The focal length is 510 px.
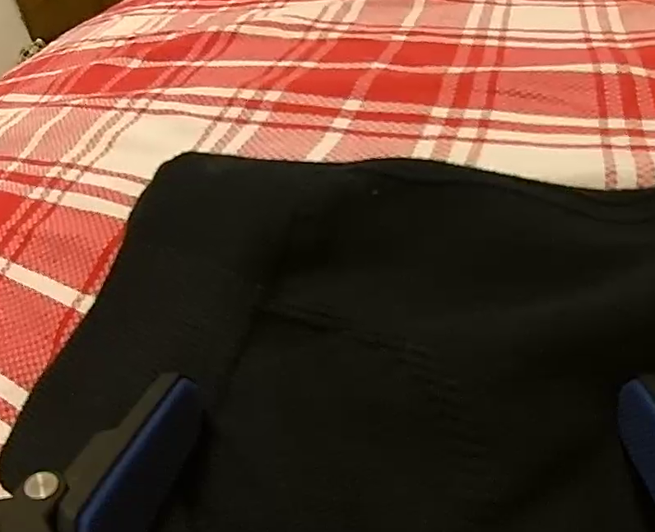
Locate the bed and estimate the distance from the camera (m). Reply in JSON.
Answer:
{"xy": [504, 67], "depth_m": 0.210}

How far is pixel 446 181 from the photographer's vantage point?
0.135 metres

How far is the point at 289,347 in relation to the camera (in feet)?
0.405

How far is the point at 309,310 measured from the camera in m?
0.128

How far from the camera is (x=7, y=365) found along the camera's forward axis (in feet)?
0.484

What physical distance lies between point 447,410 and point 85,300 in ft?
0.405

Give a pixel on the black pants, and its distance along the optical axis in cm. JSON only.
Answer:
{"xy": [462, 372], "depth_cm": 10.5}

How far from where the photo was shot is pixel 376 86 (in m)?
0.219

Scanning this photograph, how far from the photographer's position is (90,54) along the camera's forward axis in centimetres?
32.3

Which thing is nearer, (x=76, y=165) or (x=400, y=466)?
(x=400, y=466)

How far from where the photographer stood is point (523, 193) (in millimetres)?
130

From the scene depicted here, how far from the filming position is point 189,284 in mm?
139

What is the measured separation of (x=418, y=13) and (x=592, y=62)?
121 mm

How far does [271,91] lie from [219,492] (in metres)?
0.184

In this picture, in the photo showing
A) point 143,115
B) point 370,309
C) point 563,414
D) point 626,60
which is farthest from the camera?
point 143,115

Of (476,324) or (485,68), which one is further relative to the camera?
(485,68)

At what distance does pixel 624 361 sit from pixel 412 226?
0.064 metres

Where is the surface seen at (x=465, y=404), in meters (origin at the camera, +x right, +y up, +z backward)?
(0.028, -0.030, -0.101)

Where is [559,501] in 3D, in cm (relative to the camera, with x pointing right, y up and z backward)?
(4.5, -4.9, -8.6)
